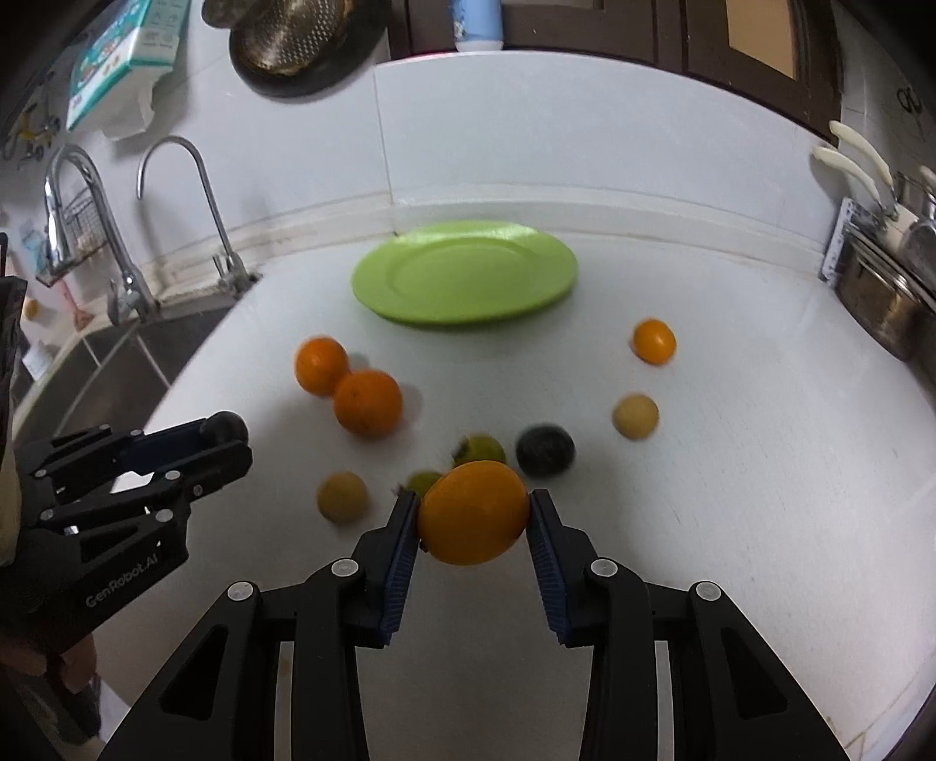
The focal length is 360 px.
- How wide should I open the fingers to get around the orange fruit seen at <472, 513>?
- The orange fruit seen at <472, 513>: about 1.4 inches.
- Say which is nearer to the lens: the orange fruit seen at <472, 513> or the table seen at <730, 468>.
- The orange fruit.
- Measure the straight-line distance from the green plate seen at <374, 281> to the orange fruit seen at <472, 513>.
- Roughly 11.2 inches.
